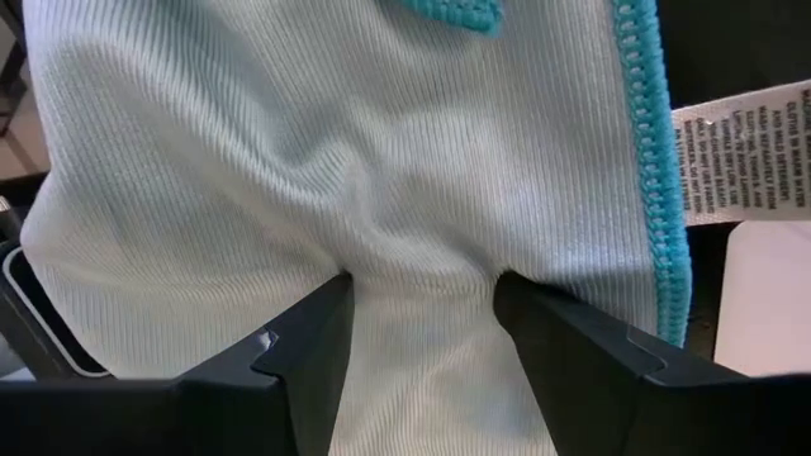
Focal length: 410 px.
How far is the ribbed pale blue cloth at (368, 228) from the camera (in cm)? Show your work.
Actual size ~ 14.9 cm
Edges: (24, 228), (646, 228)
Size in pixels = 646 - 24 = 622 px
Depth = focal length * actual size / size in pixels = 410 * 14.9 / 622 = 9.8 cm
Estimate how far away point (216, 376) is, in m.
0.057
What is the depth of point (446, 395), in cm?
11.2
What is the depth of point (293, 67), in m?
0.092
